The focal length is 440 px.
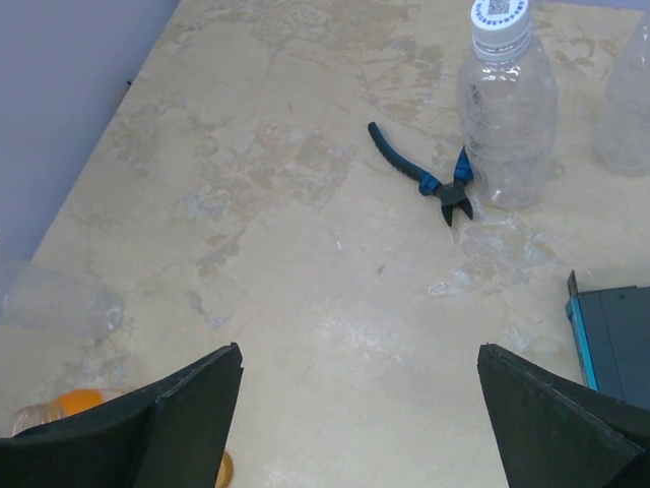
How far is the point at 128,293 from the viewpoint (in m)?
0.553

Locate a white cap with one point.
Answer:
(501, 18)

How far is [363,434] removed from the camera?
0.391 meters

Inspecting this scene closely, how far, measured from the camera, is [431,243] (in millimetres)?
419

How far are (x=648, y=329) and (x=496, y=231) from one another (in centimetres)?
14.7

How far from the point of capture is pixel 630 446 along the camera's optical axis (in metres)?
0.061

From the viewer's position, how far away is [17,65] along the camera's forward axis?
1.913 feet

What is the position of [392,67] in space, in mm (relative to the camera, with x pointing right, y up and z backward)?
(78, 201, -499)

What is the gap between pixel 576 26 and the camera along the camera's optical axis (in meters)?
0.425

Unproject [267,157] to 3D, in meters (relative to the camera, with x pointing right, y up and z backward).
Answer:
(-0.066, 0.102, -0.531)

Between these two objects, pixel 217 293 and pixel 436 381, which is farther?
pixel 217 293

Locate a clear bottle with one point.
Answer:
(506, 112)

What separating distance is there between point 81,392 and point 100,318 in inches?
4.56

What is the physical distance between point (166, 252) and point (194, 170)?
0.109 m

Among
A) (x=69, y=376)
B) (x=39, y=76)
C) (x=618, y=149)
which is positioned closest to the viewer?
(x=618, y=149)

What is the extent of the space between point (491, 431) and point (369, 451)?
10.8 centimetres

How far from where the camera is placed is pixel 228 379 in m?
0.132

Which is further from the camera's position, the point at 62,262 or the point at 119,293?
the point at 62,262

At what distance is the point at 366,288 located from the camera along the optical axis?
1.418 ft
